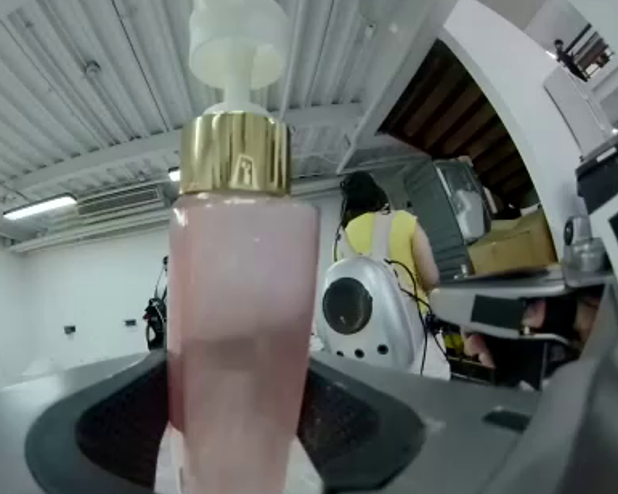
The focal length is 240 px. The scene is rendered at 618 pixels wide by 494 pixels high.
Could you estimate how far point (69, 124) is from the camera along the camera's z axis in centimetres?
132.7

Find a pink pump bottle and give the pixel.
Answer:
[236, 369]

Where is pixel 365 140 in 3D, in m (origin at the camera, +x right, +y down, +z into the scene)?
(0.766, -1.333, 3.052)

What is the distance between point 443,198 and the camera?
2753mm

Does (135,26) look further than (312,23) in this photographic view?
No

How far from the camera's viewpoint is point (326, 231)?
4.027 meters

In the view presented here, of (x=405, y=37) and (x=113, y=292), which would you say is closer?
(x=405, y=37)

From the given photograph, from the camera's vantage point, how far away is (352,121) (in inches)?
105.10

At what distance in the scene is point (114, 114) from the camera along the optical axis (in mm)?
1519

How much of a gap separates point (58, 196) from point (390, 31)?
388.7 centimetres

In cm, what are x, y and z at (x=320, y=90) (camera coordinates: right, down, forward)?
(20.0, -159.4, 229.8)

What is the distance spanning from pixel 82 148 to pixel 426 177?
3.718 metres

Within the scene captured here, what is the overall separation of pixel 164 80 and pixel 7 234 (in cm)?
394.8

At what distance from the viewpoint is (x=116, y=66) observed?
1139 millimetres

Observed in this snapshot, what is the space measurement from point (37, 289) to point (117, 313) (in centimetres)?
181.9

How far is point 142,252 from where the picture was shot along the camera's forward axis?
321.5 centimetres

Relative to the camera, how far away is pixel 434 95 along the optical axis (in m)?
2.585

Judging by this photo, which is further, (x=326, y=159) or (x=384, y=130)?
(x=326, y=159)
